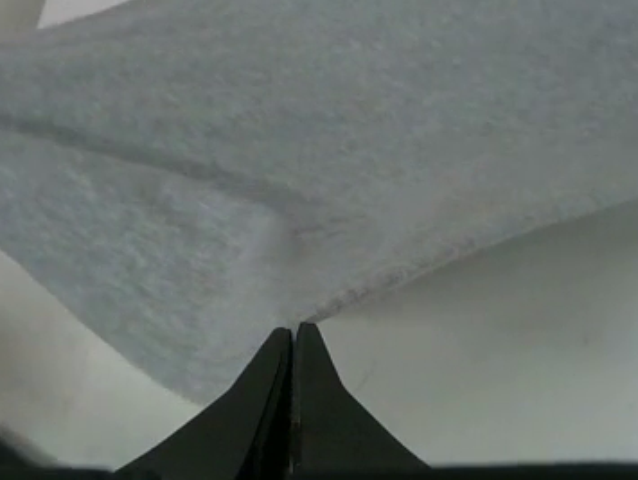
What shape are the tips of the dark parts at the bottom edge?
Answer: They taper upward to narrow points, a bit like a triangle together.
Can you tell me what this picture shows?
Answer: A close-up of a creased grey piece of cloth on a pale surface, with the dark pointed jaws of a gripper at its lower edge.
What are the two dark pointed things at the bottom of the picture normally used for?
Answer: Gripping and picking things up
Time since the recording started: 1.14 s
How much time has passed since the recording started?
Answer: 1.14 seconds have passed since the recording started.
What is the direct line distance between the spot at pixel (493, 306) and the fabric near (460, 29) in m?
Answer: 0.154 meters
